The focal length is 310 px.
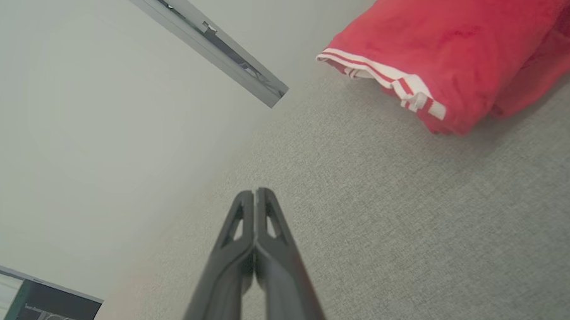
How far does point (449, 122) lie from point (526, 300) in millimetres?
102

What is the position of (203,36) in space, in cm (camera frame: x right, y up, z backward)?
(-18.9, 28.5, -71.2)

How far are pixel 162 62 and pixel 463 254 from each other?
0.721 metres

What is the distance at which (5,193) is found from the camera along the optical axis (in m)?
0.787

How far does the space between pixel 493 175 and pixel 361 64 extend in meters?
0.120

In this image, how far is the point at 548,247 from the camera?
165 mm

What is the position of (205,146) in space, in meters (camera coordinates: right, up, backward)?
(-0.219, 0.039, -0.842)

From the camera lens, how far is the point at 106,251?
94.6 cm

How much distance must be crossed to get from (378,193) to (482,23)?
0.130 meters

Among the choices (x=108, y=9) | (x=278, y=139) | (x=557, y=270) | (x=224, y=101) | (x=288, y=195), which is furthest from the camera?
(x=224, y=101)

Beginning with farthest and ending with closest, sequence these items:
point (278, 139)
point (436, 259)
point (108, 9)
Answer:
1. point (108, 9)
2. point (278, 139)
3. point (436, 259)

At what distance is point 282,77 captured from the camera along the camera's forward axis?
2.589 ft

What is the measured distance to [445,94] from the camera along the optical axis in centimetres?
20.1

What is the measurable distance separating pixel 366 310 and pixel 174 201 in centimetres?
79.5

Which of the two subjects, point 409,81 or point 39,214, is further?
point 39,214

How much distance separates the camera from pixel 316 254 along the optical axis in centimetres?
26.4

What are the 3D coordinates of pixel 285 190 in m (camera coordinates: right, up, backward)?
(0.000, -0.034, -0.343)

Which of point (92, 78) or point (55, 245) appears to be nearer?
point (92, 78)

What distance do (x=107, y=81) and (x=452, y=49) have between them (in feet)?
2.435

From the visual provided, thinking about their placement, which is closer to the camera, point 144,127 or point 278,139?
point 278,139

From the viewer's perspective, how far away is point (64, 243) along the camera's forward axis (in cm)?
90.1

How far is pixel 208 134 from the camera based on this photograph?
0.827 m

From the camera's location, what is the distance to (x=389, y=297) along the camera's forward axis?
0.206 metres
